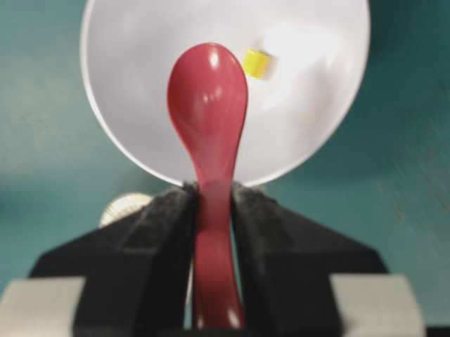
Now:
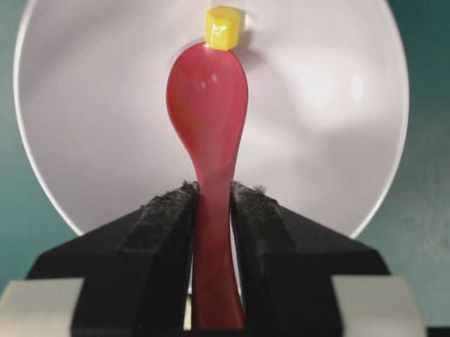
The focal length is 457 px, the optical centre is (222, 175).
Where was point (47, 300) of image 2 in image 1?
on the gripper
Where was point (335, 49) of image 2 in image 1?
out of view
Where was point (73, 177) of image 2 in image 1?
[104, 66]
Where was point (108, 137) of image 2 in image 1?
[139, 49]
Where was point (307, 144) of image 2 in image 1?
[300, 80]
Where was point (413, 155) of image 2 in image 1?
[393, 107]
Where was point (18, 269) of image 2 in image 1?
[46, 173]
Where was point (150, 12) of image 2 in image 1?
out of view
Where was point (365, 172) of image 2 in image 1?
[338, 89]
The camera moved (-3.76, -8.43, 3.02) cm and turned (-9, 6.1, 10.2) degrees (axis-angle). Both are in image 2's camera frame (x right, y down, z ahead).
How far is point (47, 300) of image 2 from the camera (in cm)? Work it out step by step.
Match in image 1: it moves with the camera, so can't triangulate
Depth by eye ≈ 7.2 cm
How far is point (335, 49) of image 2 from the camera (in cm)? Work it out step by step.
Match in image 1: out of view, so can't triangulate
Depth by eye ≈ 19.2 cm
